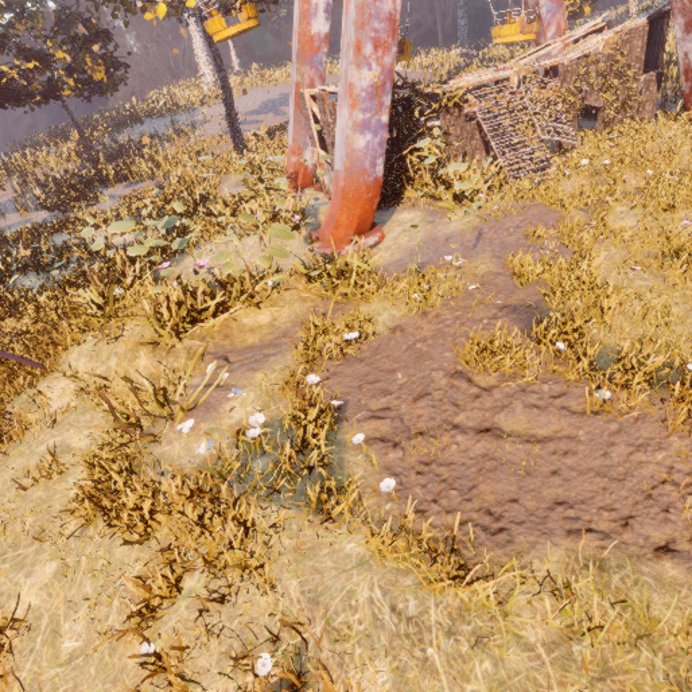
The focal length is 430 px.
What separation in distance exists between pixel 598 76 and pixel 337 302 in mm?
14907

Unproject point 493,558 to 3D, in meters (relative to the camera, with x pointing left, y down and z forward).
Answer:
(-1.60, 2.28, 4.49)

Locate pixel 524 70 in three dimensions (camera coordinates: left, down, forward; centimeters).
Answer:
(-650, -996, 1531)

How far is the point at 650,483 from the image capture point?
4.91 meters

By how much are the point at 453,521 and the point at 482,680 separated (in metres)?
1.76

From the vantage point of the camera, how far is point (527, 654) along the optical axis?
3.49 metres

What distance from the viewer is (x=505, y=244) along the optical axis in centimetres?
1141

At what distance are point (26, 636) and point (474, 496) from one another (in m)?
5.77

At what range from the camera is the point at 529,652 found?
3.50 m

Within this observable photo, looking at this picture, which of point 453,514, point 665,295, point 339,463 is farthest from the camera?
point 665,295

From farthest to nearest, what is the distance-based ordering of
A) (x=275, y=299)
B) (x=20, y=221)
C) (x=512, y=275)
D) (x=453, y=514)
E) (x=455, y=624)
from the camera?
(x=20, y=221), (x=275, y=299), (x=512, y=275), (x=453, y=514), (x=455, y=624)

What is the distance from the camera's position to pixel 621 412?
5.70 meters

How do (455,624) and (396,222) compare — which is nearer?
(455,624)

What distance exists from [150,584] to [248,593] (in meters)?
1.19

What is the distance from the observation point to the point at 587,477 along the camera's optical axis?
5.24 metres

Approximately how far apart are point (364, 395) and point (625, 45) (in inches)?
716

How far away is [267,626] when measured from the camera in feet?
14.5

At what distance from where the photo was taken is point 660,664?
3.23 m

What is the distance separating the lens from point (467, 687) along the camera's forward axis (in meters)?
3.37

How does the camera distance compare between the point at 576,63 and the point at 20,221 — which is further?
the point at 20,221

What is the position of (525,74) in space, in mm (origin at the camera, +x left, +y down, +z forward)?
(-6431, -9637, 15023)

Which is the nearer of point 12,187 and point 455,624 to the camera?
point 455,624

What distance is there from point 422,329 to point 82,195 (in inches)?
1018
